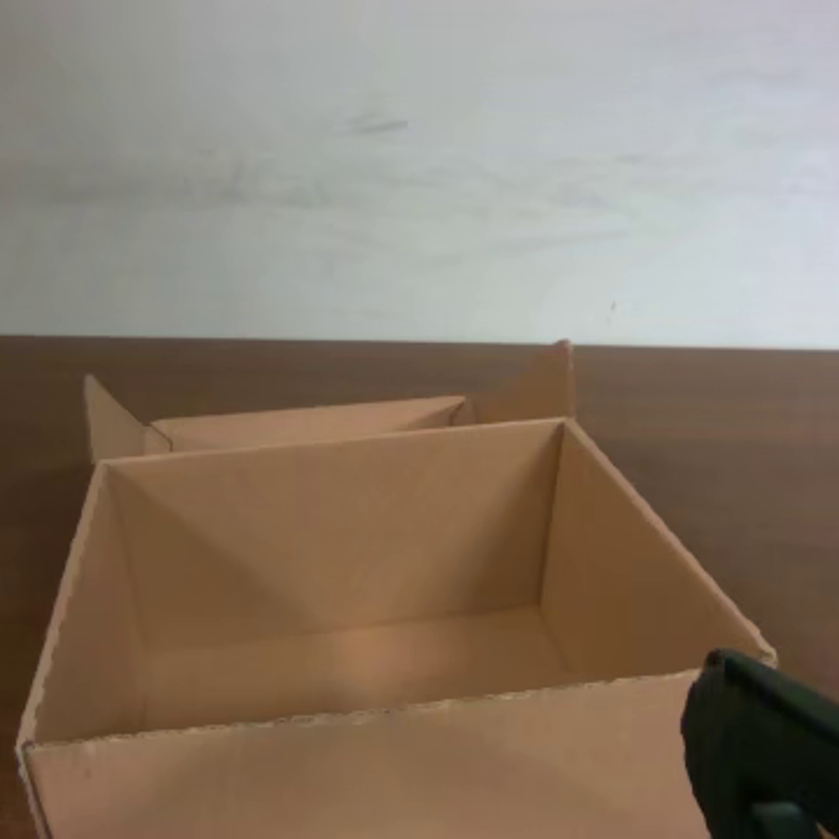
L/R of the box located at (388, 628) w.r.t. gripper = Right.
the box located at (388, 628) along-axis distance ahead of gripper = 20 centimetres.
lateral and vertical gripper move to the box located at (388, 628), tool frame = Right by 2 centimetres / down by 16 centimetres.
